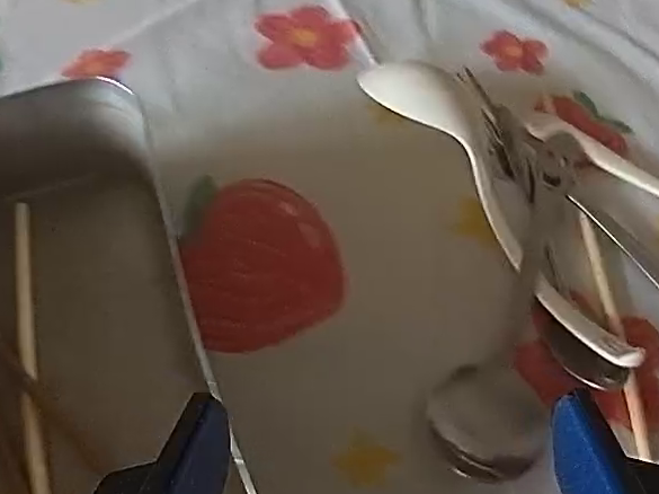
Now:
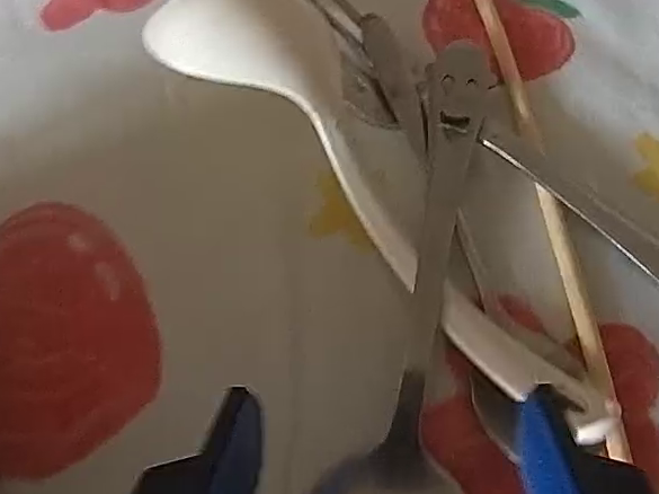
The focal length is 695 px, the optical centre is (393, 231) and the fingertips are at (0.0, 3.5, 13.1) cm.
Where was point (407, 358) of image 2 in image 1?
[509, 312]
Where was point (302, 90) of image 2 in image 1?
[468, 140]
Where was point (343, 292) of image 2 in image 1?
[471, 271]
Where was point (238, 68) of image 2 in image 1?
[430, 116]
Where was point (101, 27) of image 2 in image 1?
[307, 76]
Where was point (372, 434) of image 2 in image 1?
[481, 354]
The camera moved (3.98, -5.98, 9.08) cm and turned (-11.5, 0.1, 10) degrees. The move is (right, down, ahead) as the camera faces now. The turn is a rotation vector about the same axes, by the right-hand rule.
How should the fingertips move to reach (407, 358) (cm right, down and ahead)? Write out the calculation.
In image 1: (509, 312)
Lens distortion: small
Corrected for the turn = (509, 312) rotated by (11.5, -0.1, -10) degrees = (508, 151)
Disparity in y = 151 - 358 = -207 px
Pixels from centre = 151 - 231 = -80 px
Depth = (focal length * move down - pixels from centre * move ahead) / disparity = (695 * (-5.98) - (-80) * 9.08) / (-207) = (-4156.1 - (-726.4)) / (-207) = -3429.7 / (-207) = 16.6 cm
Right of the camera = (x - centre x) * depth / focal length = (407 - 393) * 16.6 / 695 = 0.3 cm
Down from the camera = (y - centre y) * depth / focal length = (358 - 231) * 16.6 / 695 = 3.0 cm
From the fingertips = (right, down, depth) - fingertips = (0.3, 3.0, 16.6) - (0.0, 3.5, 13.1) = (0.3, -0.5, 3.5) cm
If I closed now, would that point be between the fingertips? no
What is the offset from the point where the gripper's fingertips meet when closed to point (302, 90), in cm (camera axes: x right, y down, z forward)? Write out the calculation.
In image 1: (468, 140)
Lens distortion: small
Corrected for the turn = (468, 140) rotated by (11.5, -0.1, -10) degrees = (440, -19)
Disparity in x = 440 - 302 = 138 px
Pixels from centre = 440 - 393 = 47 px
Depth = (focal length * move right - pixels from centre * move ahead) / disparity = (695 * 3.98 - 47 * 9.08) / 138 = (2766.1 - 426.76) / 138 = 2339.34 / 138 = 17.0 cm
Right of the camera = (x - centre x) * depth / focal length = (302 - 393) * 17.0 / 695 = -2.2 cm
Down from the camera = (y - centre y) * depth / focal length = (90 - 231) * 17.0 / 695 = -3.4 cm
From the fingertips = (right, down, depth) - fingertips = (-2.2, -3.4, 17.0) - (0.0, 3.5, 13.1) = (-2.2, -6.9, 3.9) cm
If I closed now, would that point be between the fingertips? no
